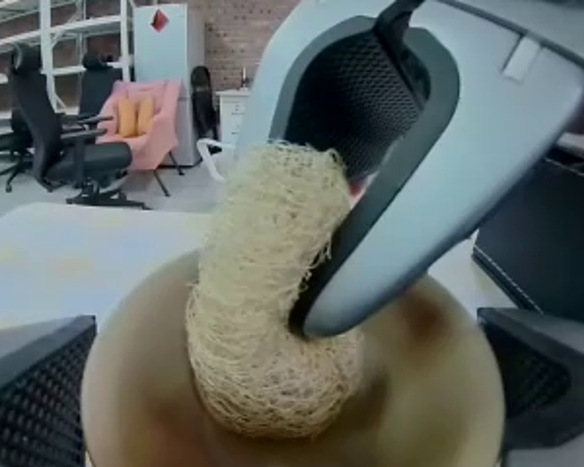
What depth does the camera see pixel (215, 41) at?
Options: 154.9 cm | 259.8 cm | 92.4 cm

259.8 cm

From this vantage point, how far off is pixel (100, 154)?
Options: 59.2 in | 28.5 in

59.2 in

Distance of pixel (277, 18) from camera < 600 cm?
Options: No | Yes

Yes

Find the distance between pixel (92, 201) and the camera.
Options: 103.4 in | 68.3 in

68.3 in

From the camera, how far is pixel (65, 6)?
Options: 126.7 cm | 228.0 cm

228.0 cm

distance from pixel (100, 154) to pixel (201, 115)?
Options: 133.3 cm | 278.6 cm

133.3 cm

